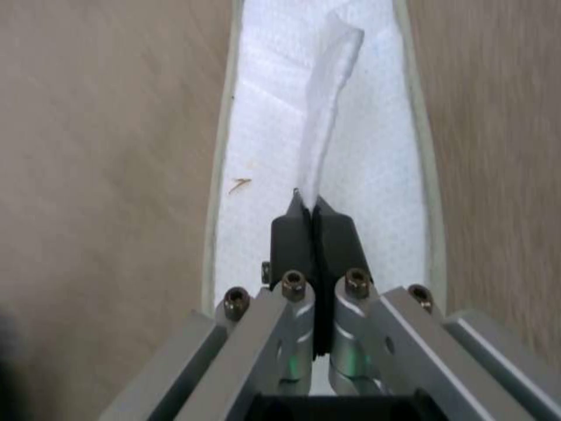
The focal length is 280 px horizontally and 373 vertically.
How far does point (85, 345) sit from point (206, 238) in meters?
0.129

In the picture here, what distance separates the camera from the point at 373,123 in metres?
0.194

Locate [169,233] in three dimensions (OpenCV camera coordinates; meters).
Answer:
(-0.093, 0.015, 0.232)

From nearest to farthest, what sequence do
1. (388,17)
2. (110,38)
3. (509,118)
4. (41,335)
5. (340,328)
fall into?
(340,328), (509,118), (388,17), (41,335), (110,38)

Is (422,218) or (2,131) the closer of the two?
(422,218)

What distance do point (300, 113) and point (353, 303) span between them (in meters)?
0.143

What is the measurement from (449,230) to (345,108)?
0.090 metres

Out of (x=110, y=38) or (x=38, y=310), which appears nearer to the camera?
(x=38, y=310)

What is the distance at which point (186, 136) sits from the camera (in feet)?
0.812

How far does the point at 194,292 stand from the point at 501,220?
20.3 cm

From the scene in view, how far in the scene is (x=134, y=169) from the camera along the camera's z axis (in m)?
0.260

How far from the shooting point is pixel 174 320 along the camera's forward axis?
0.213 metres

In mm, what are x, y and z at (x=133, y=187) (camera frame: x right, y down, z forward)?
(-135, -15, 255)

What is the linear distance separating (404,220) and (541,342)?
0.080 m

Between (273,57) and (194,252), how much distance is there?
0.439ft

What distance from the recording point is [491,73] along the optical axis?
0.581 ft

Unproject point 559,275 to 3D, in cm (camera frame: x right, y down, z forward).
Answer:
(14.5, 2.6, 14.6)

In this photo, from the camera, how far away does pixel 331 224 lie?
12.1 cm

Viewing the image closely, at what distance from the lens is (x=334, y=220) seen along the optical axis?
0.123 metres

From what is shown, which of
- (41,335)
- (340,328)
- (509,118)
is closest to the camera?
(340,328)

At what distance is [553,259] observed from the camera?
148mm

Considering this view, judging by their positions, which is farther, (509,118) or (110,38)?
(110,38)

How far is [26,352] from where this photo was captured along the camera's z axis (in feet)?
0.837
